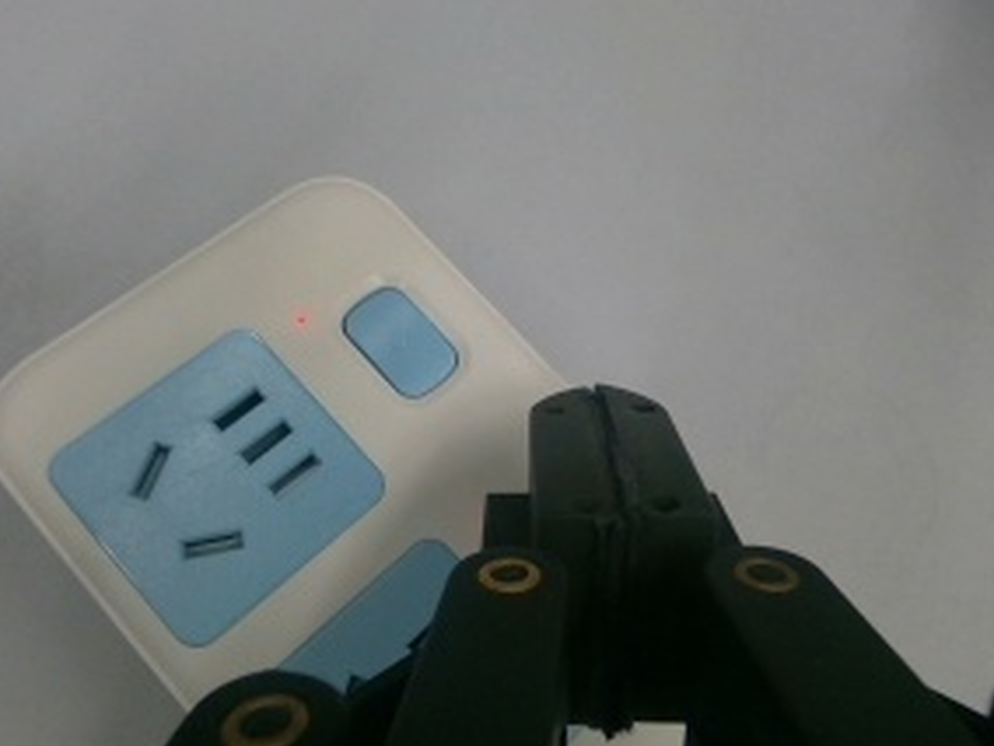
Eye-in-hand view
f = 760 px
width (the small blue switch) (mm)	12
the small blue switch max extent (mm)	18
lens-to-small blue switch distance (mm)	119
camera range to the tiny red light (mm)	118
